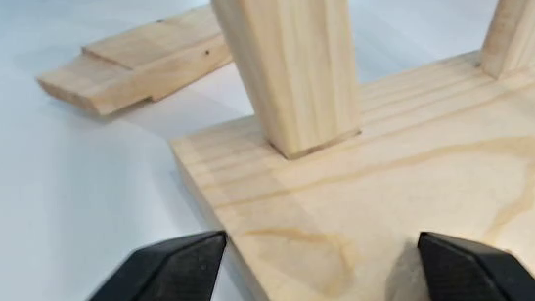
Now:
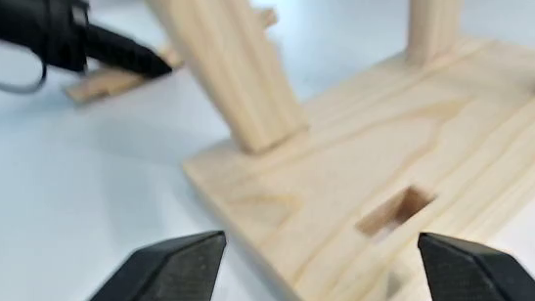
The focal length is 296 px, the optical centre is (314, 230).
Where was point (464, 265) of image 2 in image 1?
on the gripper
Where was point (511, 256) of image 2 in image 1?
on the gripper
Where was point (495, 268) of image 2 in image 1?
on the gripper
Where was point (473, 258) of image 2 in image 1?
on the gripper
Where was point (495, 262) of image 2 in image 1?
on the gripper
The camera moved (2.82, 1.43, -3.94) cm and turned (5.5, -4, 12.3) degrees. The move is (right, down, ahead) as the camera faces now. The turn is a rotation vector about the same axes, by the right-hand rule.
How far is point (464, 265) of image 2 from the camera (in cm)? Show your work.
Match in image 1: it moves with the camera, so can't triangulate
Depth ≈ 7.3 cm
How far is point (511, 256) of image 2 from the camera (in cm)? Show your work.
Match in image 1: it moves with the camera, so can't triangulate
Depth ≈ 7.0 cm
